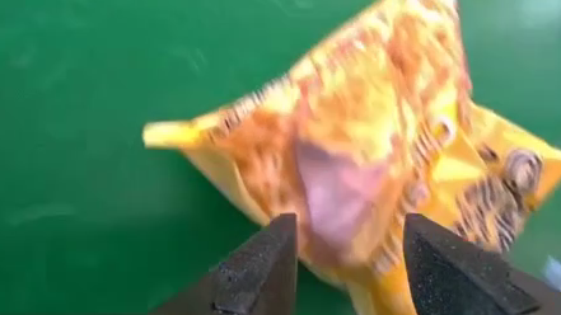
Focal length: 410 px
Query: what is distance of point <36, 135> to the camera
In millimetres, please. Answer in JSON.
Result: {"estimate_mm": 117}
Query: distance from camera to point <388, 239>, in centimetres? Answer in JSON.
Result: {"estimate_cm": 11.3}
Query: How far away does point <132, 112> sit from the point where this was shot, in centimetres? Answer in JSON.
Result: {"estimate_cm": 12.9}
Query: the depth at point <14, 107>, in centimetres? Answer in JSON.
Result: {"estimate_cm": 11.5}
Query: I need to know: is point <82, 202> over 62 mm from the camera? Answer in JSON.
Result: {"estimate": true}
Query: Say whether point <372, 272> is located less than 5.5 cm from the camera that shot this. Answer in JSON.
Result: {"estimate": false}
